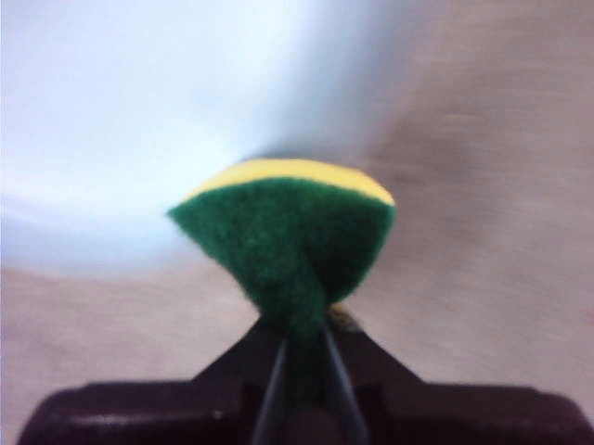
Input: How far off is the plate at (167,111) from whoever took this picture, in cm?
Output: approximately 21 centimetres
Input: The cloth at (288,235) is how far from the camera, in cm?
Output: approximately 11 centimetres
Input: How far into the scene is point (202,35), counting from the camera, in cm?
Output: approximately 22 centimetres
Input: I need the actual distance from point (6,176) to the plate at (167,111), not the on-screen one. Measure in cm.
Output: approximately 8 centimetres
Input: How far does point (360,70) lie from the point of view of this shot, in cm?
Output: approximately 23 centimetres
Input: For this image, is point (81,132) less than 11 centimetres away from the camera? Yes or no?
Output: no
